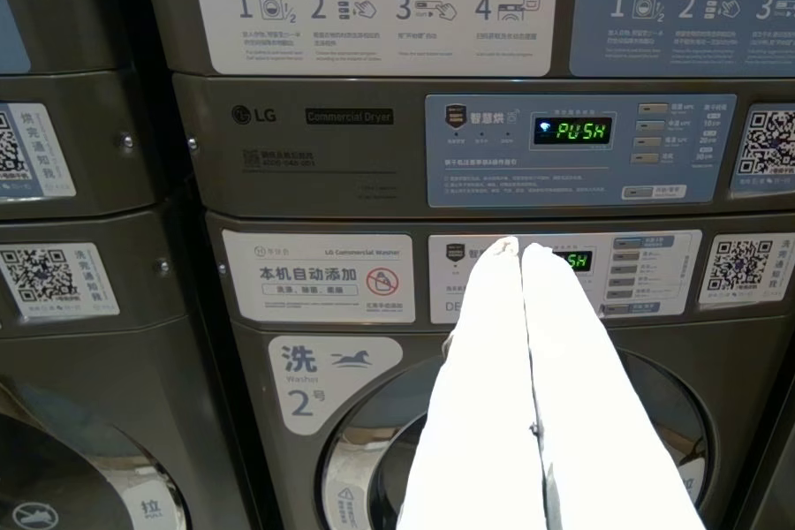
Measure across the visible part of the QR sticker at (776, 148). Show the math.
Actual size ≈ 6.1 cm
Edge pixels: (776, 110), (776, 174)
Size in pixels = 174 − 110 = 64 px
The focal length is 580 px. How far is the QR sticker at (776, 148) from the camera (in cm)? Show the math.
Depth = focal length × actual size / size in pixels = 580 × 6.1 / 64 = 55.3 cm
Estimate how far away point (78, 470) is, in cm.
74.2
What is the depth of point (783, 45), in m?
0.502
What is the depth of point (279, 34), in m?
0.472
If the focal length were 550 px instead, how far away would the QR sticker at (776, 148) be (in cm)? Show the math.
Depth = focal length × actual size / size in pixels = 550 × 6.1 / 64 = 52.4 cm
